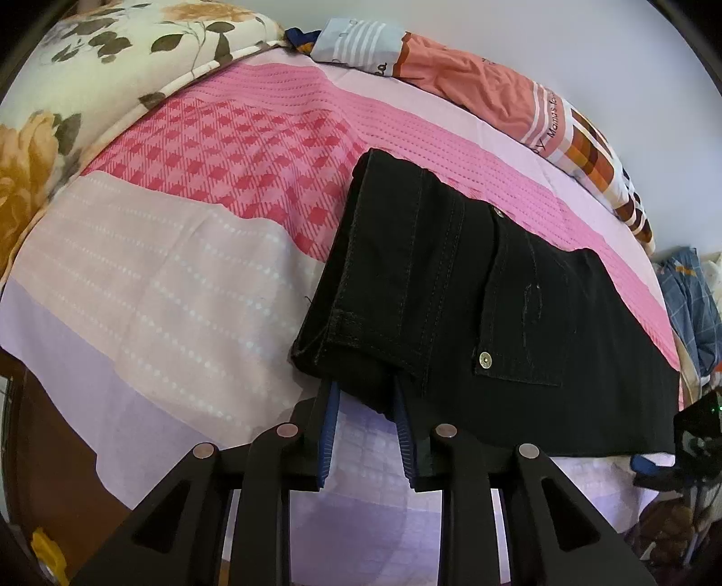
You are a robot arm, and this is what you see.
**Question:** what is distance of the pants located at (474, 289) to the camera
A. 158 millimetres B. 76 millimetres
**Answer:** A

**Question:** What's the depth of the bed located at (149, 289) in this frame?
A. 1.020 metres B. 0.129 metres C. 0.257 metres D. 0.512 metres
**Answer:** B

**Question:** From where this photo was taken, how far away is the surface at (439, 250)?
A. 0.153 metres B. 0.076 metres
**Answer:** A

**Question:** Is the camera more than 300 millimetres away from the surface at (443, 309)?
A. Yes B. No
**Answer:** B

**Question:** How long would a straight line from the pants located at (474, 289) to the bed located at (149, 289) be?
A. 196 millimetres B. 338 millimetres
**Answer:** A

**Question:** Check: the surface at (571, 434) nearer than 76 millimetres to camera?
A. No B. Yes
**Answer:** A

